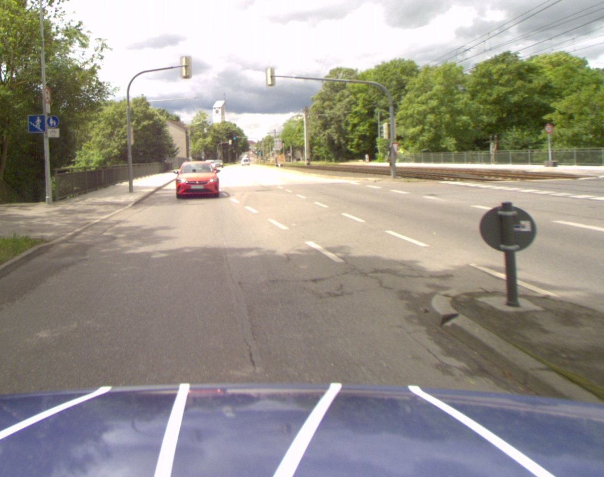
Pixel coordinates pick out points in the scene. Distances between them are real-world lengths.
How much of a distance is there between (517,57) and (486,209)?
192 feet

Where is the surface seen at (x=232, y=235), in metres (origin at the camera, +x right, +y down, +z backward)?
(-1.76, -0.06, -10.91)

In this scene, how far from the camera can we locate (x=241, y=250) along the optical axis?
359 inches

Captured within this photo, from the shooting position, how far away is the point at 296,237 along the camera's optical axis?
422 inches

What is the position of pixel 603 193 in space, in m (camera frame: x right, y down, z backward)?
(10.20, -1.84, -19.15)

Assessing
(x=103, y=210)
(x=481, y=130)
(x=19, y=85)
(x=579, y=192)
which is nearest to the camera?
(x=103, y=210)

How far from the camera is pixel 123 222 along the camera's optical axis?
11304 mm

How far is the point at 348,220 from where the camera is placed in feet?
44.6

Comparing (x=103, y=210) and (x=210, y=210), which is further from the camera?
(x=210, y=210)

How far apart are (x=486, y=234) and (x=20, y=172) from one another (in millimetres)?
16436

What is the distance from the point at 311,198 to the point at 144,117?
32.8 metres

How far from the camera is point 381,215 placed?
14.8 meters

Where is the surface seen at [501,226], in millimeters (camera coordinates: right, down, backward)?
(4540, -412, -12562)

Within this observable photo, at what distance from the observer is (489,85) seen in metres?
62.1

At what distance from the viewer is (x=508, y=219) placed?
538 inches

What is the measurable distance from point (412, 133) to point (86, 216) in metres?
53.9

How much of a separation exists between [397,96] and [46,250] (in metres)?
75.7

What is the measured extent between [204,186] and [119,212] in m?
5.01

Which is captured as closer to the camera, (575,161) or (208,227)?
(208,227)

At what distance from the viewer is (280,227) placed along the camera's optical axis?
12.1 m

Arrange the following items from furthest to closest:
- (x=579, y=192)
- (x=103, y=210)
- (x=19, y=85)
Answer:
(x=579, y=192) > (x=19, y=85) > (x=103, y=210)

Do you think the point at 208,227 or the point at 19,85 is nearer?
the point at 208,227

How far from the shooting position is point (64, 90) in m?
16.6
